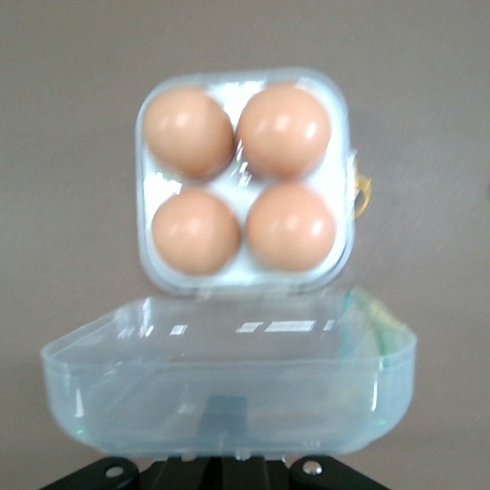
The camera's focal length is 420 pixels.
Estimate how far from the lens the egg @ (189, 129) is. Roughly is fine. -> 18cm.
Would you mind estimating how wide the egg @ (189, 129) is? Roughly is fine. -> 4cm.
